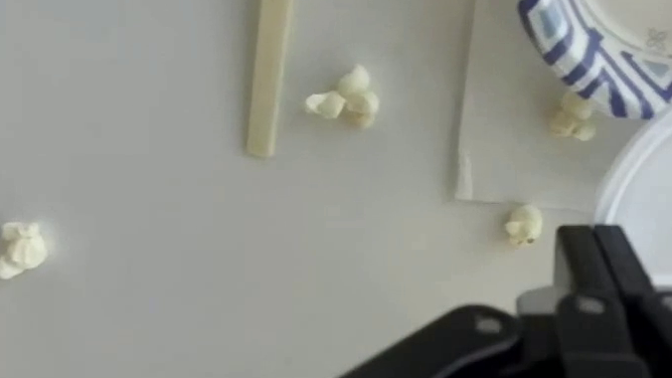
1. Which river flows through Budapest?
The Danube
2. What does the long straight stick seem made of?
Pale wood
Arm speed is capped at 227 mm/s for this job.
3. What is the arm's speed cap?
The arm's speed is capped at 227 mm/s.
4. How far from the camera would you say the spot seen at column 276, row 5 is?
29.2 centimeters
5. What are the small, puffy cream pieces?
Pieces of popcorn
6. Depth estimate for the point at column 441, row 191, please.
30.9 centimeters
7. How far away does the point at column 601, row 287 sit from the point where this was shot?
13.0 centimeters
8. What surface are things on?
They are on a smooth, light grey surface.
